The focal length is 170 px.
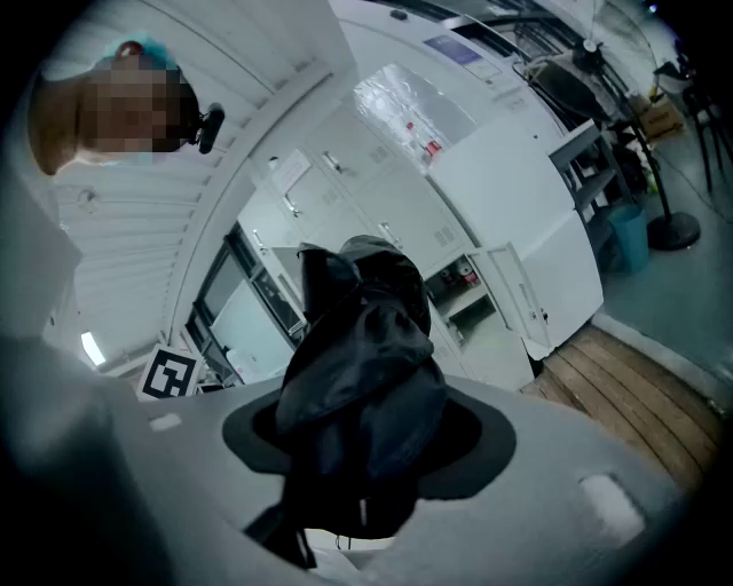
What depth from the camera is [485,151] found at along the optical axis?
1.521 ft

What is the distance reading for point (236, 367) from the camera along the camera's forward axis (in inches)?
57.23

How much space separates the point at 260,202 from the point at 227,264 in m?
1.816

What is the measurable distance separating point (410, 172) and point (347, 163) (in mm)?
271

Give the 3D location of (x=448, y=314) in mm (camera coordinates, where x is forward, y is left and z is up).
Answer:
(736, -365, -116)

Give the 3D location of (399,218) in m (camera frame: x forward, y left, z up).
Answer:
(0.661, -0.129, 0.281)

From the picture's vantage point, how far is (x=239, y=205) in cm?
156.1

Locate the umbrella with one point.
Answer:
(367, 366)

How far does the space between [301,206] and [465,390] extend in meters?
0.875

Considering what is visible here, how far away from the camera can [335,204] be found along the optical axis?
70.7 cm

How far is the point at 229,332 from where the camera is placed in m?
2.185

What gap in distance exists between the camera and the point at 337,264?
94 millimetres

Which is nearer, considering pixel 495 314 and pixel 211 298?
pixel 495 314

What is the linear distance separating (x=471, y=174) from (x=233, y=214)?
2.216m

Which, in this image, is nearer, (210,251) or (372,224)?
(372,224)

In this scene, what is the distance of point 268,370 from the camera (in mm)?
2077

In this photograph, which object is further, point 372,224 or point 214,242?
point 214,242

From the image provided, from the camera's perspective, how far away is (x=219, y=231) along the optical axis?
1650 millimetres
